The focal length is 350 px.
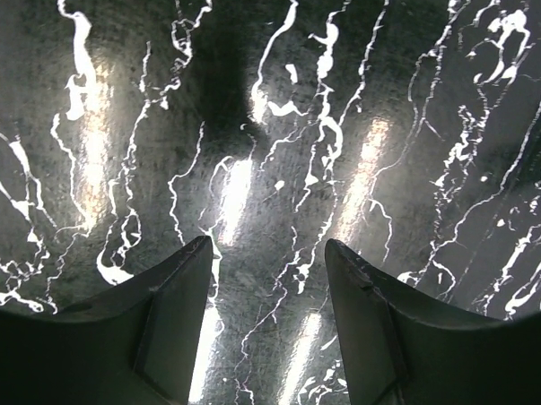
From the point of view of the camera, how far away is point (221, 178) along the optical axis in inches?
8.48

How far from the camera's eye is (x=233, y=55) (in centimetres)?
18.8

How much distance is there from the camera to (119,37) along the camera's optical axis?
0.174m

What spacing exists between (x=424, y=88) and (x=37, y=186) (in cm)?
23.7

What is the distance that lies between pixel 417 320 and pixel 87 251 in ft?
0.685

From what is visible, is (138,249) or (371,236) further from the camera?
(371,236)

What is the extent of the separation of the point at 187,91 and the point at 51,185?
9.4 cm

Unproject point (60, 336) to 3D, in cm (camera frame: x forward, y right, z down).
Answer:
(4.5, -2.7, 1.7)

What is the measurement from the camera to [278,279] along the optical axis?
10.07 inches

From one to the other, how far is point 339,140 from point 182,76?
0.330ft

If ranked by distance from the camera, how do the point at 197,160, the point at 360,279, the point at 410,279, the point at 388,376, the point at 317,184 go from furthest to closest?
1. the point at 410,279
2. the point at 317,184
3. the point at 197,160
4. the point at 360,279
5. the point at 388,376

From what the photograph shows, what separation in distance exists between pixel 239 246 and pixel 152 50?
0.424 ft

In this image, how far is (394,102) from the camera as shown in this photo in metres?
0.217

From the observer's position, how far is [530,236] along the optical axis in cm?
29.0

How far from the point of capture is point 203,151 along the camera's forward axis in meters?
0.206

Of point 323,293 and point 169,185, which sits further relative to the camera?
point 323,293

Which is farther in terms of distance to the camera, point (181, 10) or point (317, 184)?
point (317, 184)

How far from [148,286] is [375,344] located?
5.8cm

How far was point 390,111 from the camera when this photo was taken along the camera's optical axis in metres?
0.219

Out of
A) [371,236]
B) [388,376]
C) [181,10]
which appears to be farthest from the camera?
[371,236]

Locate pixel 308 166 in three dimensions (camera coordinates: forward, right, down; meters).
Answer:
(0.223, 0.024, -0.023)

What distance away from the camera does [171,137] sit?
0.654 ft

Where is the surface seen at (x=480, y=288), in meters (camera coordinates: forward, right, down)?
(0.304, 0.185, 0.075)
